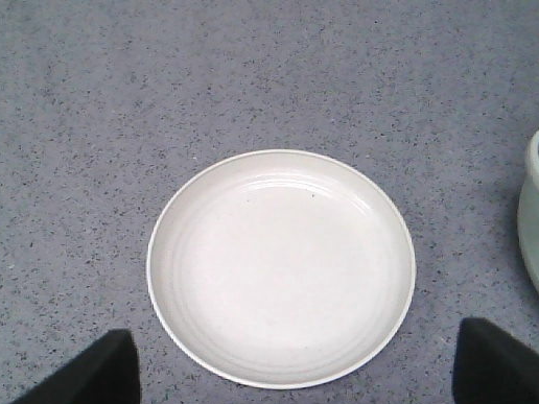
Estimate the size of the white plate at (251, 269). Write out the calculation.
True size ≈ 19.4 cm
Edges: (146, 269), (415, 269)
Size in pixels = 415 - 146 = 269 px
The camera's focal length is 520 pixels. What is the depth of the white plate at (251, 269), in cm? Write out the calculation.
Depth = focal length · true size / size in pixels = 520 · 19.4 / 269 = 37.5 cm
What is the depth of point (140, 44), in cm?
53.8
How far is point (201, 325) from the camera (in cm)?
36.8
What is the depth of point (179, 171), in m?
0.452
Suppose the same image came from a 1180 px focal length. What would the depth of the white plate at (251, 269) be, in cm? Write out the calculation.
Depth = focal length · true size / size in pixels = 1180 · 19.4 / 269 = 85.1 cm
